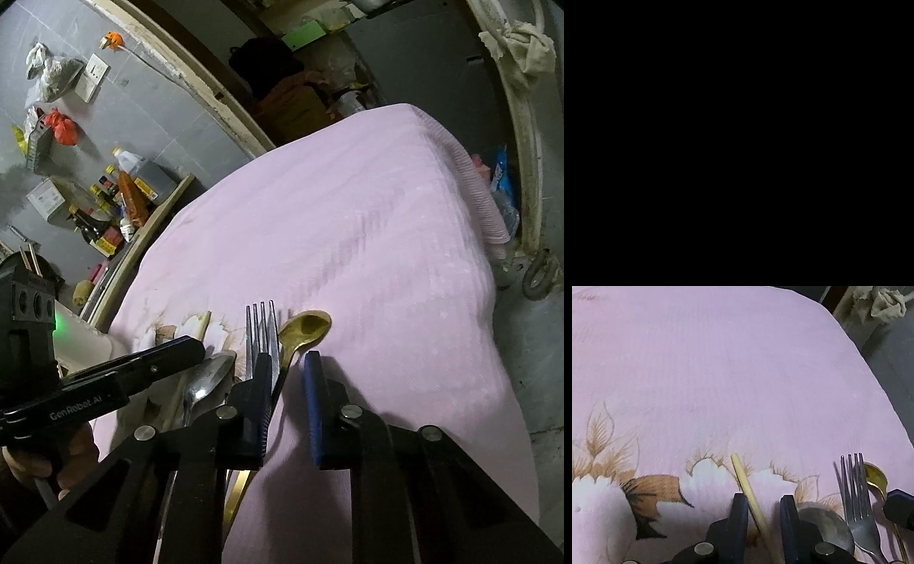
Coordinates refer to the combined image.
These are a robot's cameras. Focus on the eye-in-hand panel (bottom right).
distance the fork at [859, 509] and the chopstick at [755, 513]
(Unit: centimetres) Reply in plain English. The real-world distance between the fork at [859, 509] and the chopstick at [755, 513] is approximately 7.0 centimetres.
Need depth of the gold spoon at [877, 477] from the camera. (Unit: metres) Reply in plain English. The gold spoon at [877, 477] has a depth from the camera of 0.157 metres.
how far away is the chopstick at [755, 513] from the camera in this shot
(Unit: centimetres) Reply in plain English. Looking through the camera, the chopstick at [755, 513] is about 12.1 centimetres away.
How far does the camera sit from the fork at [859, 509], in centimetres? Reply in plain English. In camera coordinates, the fork at [859, 509] has a depth of 13.8 centimetres.
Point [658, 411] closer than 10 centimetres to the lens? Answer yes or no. No.
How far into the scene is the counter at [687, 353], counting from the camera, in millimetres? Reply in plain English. The z-distance from the camera to the counter at [687, 353] is 172 millimetres.
